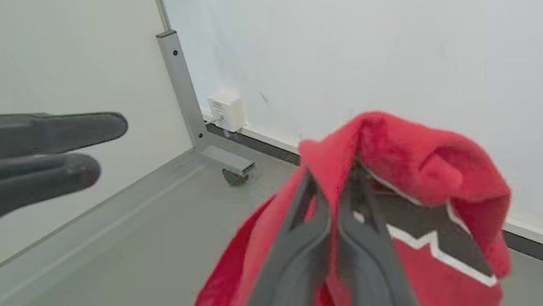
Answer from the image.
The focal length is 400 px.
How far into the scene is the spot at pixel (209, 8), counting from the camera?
Somewhere near 39.0 inches.
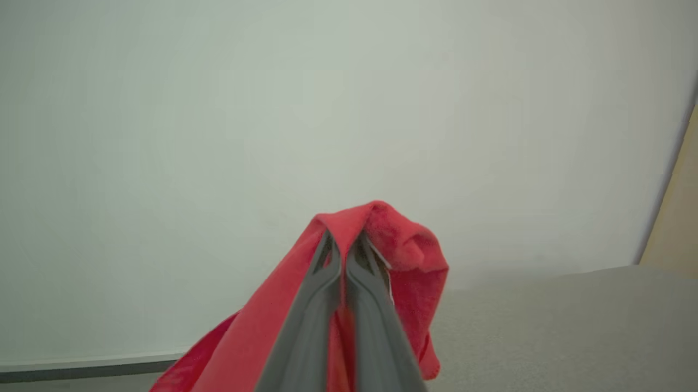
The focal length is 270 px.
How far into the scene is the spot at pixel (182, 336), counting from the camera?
Somewhere near 27.4 inches.
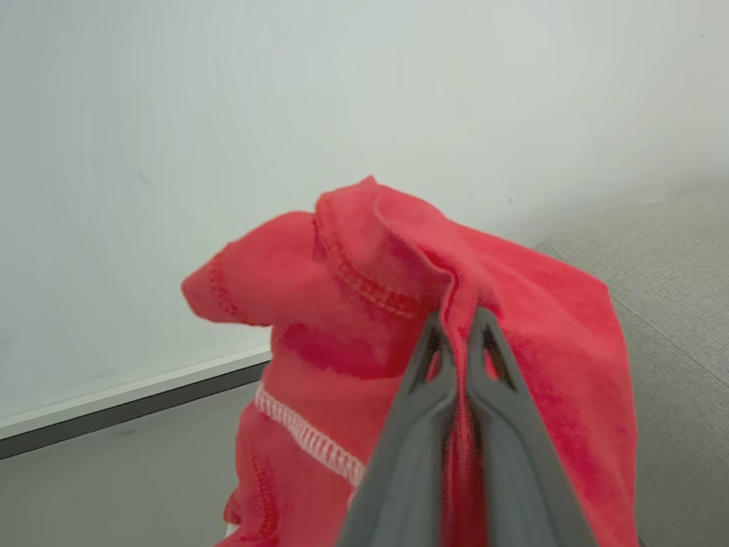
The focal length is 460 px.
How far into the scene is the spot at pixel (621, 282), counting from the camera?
Somewhere near 19.3 inches.
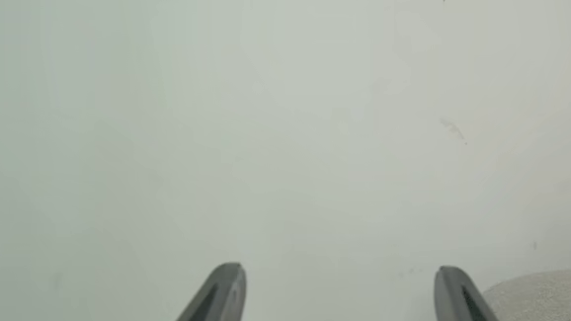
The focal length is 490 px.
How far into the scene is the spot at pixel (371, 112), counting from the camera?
Somewhere near 26.4 inches.
